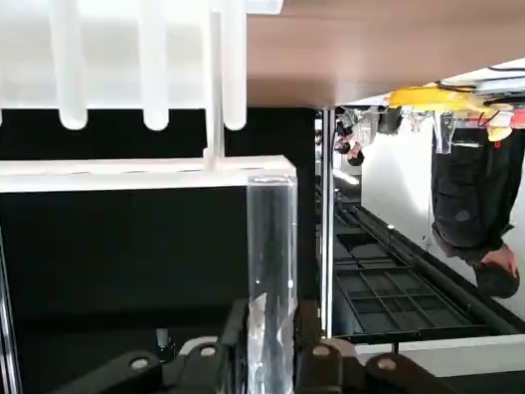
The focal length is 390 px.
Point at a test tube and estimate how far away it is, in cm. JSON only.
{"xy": [271, 195], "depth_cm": 13.3}
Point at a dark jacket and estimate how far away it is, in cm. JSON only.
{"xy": [475, 180], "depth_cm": 135.9}
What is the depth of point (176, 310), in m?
1.439
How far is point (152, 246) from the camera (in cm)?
137.9
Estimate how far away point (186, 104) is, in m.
0.177
